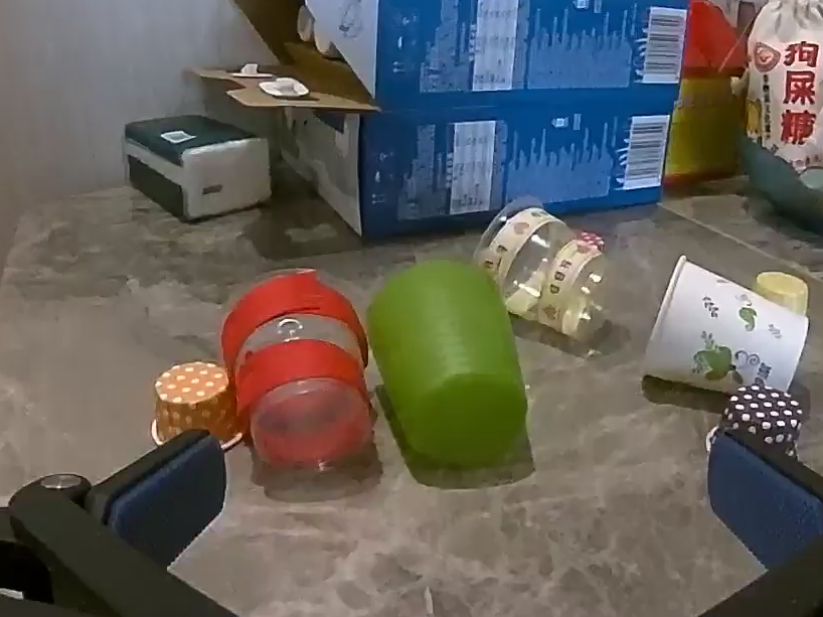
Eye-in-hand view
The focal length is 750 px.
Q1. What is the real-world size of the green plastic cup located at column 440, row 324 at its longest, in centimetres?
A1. Around 10.3 centimetres

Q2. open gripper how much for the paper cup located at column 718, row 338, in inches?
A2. Around 2.2 inches

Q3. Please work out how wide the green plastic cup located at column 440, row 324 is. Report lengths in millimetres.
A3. Around 63 millimetres

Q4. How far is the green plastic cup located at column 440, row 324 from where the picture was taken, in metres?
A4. Around 0.342 metres

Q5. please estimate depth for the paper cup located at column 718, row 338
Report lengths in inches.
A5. Around 14.6 inches

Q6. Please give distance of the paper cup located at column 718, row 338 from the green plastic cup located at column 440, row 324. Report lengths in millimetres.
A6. Around 146 millimetres

